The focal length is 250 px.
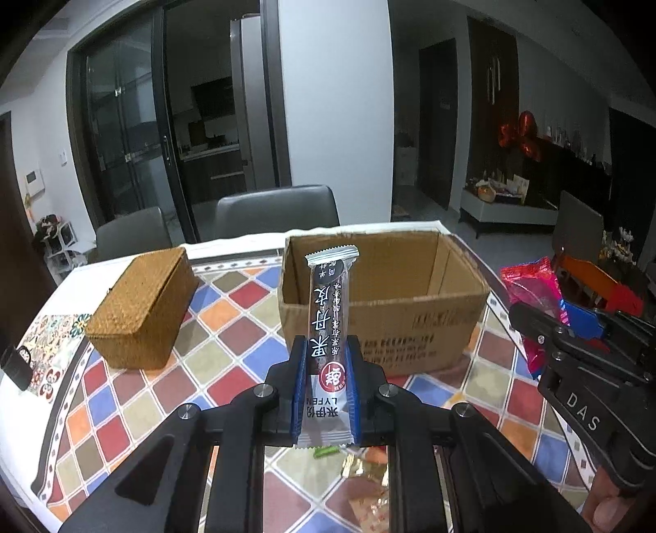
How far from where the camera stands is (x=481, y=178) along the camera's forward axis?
2030 mm

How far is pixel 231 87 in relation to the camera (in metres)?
2.456

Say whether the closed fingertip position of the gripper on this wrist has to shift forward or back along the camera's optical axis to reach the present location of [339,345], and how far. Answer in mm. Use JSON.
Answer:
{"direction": "back", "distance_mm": 19}

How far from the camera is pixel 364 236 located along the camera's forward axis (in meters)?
0.355

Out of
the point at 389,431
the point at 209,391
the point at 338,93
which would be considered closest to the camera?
the point at 389,431

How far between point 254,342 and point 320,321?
1.007 ft

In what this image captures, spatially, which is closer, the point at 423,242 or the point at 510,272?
the point at 510,272

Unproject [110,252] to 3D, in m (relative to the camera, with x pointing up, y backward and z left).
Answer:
(0.102, -0.719, 0.841)

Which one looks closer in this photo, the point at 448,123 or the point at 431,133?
the point at 448,123

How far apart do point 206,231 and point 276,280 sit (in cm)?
226.5

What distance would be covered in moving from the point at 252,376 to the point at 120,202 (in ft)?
6.069

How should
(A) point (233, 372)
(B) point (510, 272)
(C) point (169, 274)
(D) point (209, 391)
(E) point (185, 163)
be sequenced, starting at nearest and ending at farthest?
(B) point (510, 272), (D) point (209, 391), (A) point (233, 372), (C) point (169, 274), (E) point (185, 163)

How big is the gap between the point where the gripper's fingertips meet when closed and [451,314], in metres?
0.182

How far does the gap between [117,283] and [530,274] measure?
625 millimetres

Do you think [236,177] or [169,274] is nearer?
[169,274]

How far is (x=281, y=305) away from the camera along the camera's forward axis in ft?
0.783

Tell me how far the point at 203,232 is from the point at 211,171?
3.832 feet

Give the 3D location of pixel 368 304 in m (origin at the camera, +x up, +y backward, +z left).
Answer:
(-0.025, -0.235, -0.041)

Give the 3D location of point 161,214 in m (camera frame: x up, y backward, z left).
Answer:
(0.235, -0.757, 0.596)

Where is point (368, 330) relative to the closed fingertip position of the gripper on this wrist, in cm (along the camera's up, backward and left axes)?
(-1.9, -12.7, -4.6)

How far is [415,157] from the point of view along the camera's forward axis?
3.150 meters

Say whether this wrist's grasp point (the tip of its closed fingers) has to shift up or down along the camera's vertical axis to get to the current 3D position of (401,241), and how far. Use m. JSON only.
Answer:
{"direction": "up", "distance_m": 0.090}

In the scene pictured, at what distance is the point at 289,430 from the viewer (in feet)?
0.210

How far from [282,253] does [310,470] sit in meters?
0.491

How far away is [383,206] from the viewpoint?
1.493 m

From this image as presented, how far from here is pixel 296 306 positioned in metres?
0.236

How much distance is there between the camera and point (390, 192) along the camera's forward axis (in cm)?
143.7
